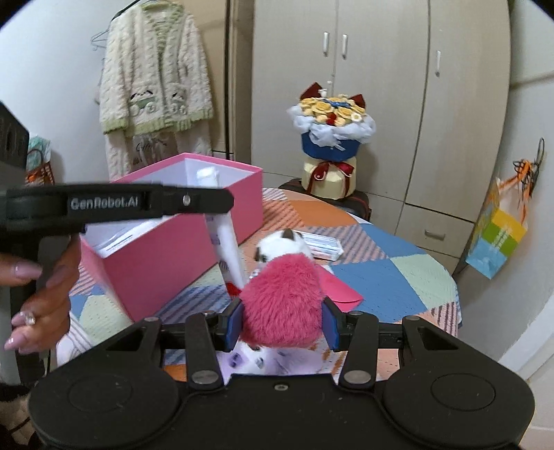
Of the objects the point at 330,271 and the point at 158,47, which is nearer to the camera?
the point at 330,271

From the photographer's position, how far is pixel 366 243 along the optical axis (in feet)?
1.496

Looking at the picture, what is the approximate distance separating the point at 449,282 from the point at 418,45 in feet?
2.755

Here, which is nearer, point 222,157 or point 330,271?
point 330,271

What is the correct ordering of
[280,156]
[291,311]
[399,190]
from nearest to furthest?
1. [291,311]
2. [399,190]
3. [280,156]

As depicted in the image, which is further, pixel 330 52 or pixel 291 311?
pixel 330 52

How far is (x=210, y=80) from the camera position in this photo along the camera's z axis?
109.2cm

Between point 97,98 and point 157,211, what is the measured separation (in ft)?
5.466

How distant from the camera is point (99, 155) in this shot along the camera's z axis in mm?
1286

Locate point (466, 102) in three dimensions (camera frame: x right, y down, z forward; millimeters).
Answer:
(682, -517, 655)

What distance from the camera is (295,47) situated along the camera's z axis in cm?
80.2

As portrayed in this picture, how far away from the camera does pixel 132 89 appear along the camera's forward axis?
31.39 inches

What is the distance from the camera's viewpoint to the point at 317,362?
234 mm

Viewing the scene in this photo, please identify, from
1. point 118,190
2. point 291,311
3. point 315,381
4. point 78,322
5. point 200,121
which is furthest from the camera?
point 200,121

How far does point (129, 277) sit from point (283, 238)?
187mm

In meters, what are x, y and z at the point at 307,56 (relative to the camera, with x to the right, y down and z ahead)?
(0.106, -0.729, 0.807)

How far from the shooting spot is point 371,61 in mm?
731

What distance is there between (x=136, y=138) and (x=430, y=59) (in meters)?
1.607

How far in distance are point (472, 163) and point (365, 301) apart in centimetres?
85.3

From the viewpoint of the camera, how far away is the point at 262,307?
0.416ft

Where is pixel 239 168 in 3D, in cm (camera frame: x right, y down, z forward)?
(-6.9, -13.1, 43.1)

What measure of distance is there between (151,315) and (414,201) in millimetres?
1004

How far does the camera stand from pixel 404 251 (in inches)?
17.51
